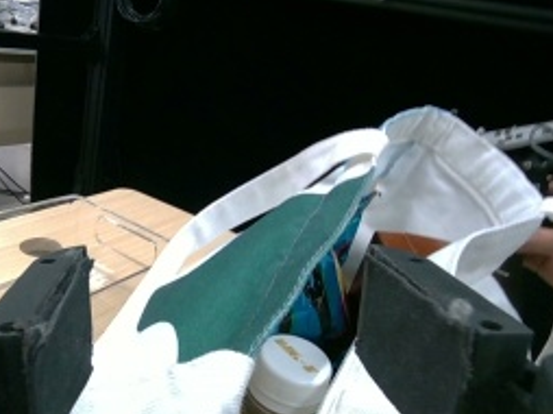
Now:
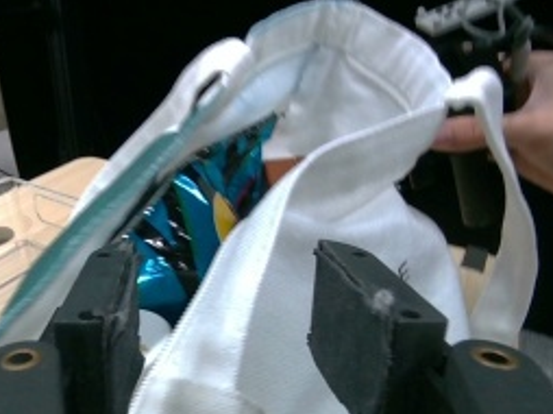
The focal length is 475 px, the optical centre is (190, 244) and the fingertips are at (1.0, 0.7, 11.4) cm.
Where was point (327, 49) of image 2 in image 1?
[420, 146]
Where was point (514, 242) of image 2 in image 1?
out of view
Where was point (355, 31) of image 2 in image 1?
[447, 137]
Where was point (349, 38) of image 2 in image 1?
[440, 141]
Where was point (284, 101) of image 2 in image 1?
[375, 182]
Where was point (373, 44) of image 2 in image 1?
[461, 151]
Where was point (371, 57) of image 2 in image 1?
[457, 161]
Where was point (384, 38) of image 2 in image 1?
[473, 147]
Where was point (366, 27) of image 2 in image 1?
[457, 135]
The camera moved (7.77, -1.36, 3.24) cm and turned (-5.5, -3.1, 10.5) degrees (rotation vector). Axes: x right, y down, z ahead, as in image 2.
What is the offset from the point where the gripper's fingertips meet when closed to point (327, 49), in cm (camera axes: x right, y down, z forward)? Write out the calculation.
Match in image 1: (420, 146)
Lens distortion: small
Corrected for the turn = (420, 146) rotated by (5.5, 3.1, -10.5) degrees = (432, 49)
Parallax in x = 432 - 327 = 105 px
Pixels from centre = 432 - 190 = 242 px
Depth = (focal length · move right - pixels from centre · move ahead) / parallax = (475 · 7.77 - 242 · 3.24) / 105 = (3690.75 - 784.08) / 105 = 2906.67 / 105 = 27.7 cm
Right of the camera ≈ 8.1 cm
Down from the camera ≈ -11.5 cm
Offset = (right, down, depth) - fingertips = (8.1, -11.5, 27.7) - (1.0, 0.7, 11.4) = (7.1, -12.2, 16.3) cm
Is that point where the fingertips would close? no
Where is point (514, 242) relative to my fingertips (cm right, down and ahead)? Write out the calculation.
Match in image 1: out of view, so can't triangulate
Depth ≈ 24.9 cm
Right of the camera ≈ 17.2 cm
Down from the camera ≈ -0.1 cm
Offset = (right, down, depth) - fingertips = (17.2, -0.1, 24.9) - (1.0, 0.7, 11.4) = (16.2, -0.8, 13.5) cm
Is that point where the fingertips would close? no
